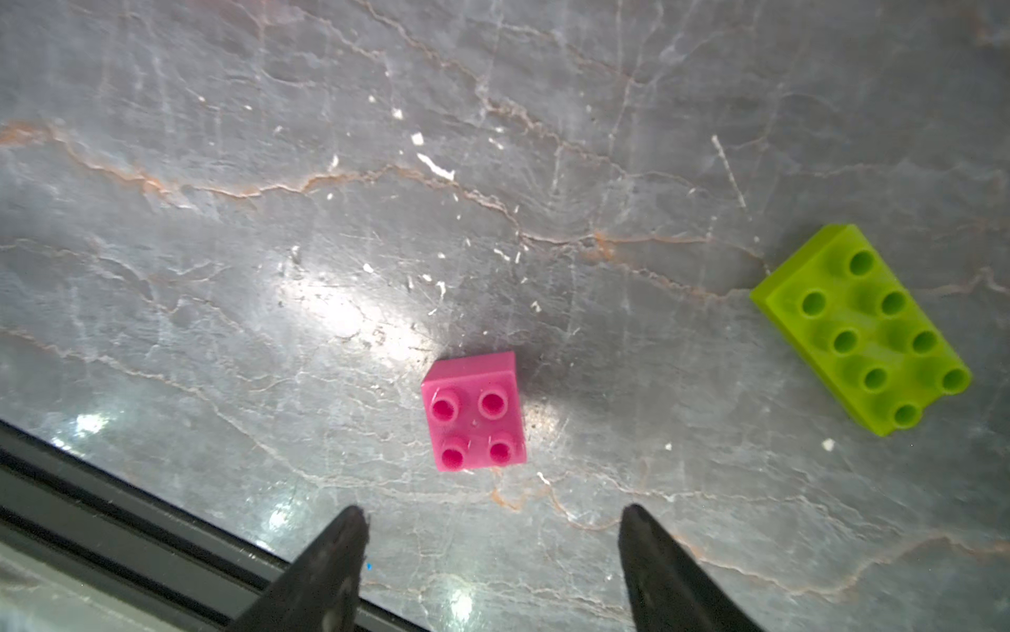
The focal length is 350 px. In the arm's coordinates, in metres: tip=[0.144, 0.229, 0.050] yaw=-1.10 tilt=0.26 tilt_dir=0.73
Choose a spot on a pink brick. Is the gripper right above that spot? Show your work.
Pink brick: at (474, 411)
Going straight down, the gripper lands at: (501, 466)
Error right in the image ≈ -0.009 m
Error up in the image ≈ 0.016 m
Image right, in the arm's axes = (cos(yaw), sin(yaw)) = (cos(-1.10), sin(-1.10)) = (0.454, -0.891)
Image up, in the arm's axes = (-sin(yaw), cos(yaw)) = (0.891, 0.454)
Move = error right × image right + error up × image up = -0.009 × (0.454, -0.891) + 0.016 × (0.891, 0.454) = (0.010, 0.015) m
New position = tip + move = (0.144, 0.229) + (0.010, 0.015) = (0.154, 0.244) m
Distance to move = √(0.010² + 0.015²) = 0.018 m
Lined up (within 0.02 m)? 0.018 < 0.02, so yes
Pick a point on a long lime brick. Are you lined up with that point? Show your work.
Long lime brick: at (860, 328)
Going straight down, the gripper lands at: (501, 466)
Error right in the image ≈ 0.113 m
Error up in the image ≈ 0.043 m
Image right, in the arm's axes = (cos(yaw), sin(yaw)) = (cos(-1.10), sin(-1.10)) = (0.454, -0.891)
Image up, in the arm's axes = (-sin(yaw), cos(yaw)) = (0.891, 0.454)
Move = error right × image right + error up × image up = 0.113 × (0.454, -0.891) + 0.043 × (0.891, 0.454) = (0.090, -0.081) m
New position = tip + move = (0.144, 0.229) + (0.090, -0.081) = (0.234, 0.148) m
Distance to move = √(0.090² + (-0.081)²) = 0.121 m
Lined up (within 0.02 m)? 0.121 ≥ 0.02, so no
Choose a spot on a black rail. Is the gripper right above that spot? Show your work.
Black rail: at (109, 525)
Going straight down, the gripper lands at: (501, 466)
Error right in the image ≈ -0.178 m
Error up in the image ≈ -0.052 m
Image right, in the arm's axes = (cos(yaw), sin(yaw)) = (cos(-1.10), sin(-1.10)) = (0.454, -0.891)
Image up, in the arm's axes = (-sin(yaw), cos(yaw)) = (0.891, 0.454)
Move = error right × image right + error up × image up = -0.178 × (0.454, -0.891) + (-0.052) × (0.891, 0.454) = (-0.127, 0.135) m
New position = tip + move = (0.144, 0.229) + (-0.127, 0.135) = (0.017, 0.364) m
Distance to move = √((-0.127)² + 0.135²) = 0.185 m
Lined up (within 0.02 m)? 0.185 ≥ 0.02, so no
